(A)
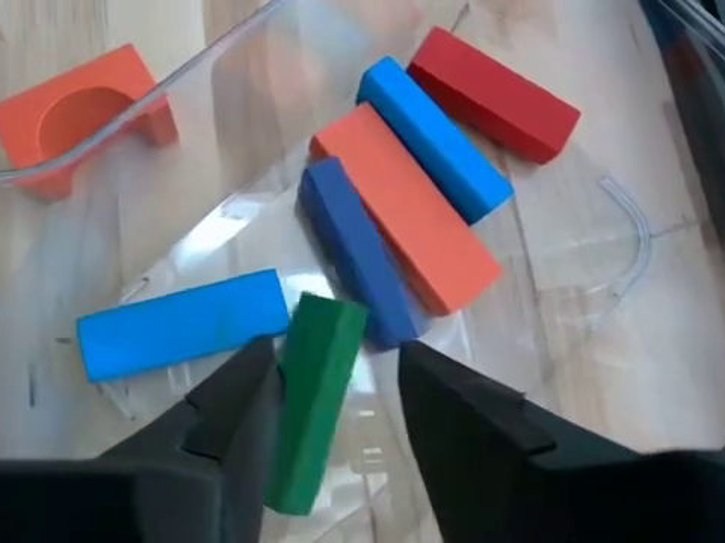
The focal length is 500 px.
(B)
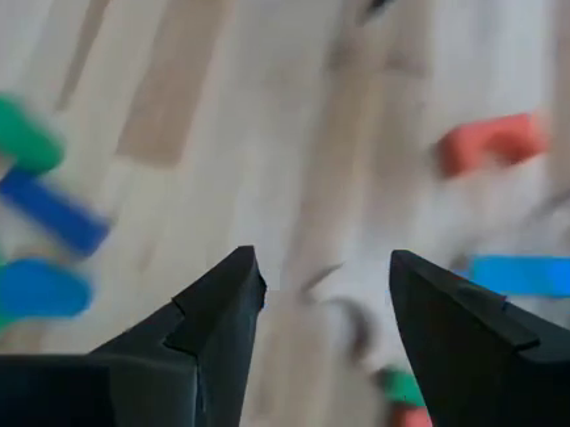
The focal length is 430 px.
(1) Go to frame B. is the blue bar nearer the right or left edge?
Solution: left
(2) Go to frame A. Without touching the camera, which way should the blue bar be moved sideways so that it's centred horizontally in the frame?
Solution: right
